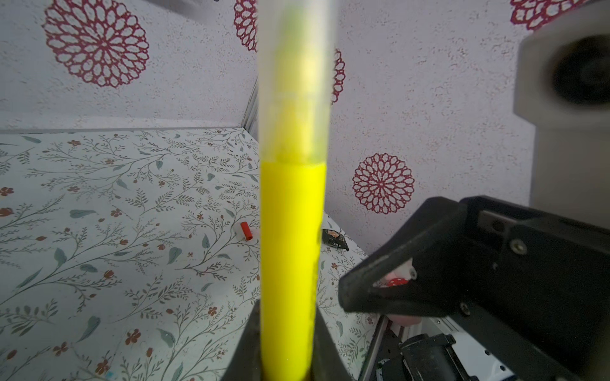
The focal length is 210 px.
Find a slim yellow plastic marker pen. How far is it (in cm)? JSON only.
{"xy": [295, 32], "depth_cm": 3.6}
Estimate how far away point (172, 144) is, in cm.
57.8
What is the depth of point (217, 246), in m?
0.43
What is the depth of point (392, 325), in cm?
49.0
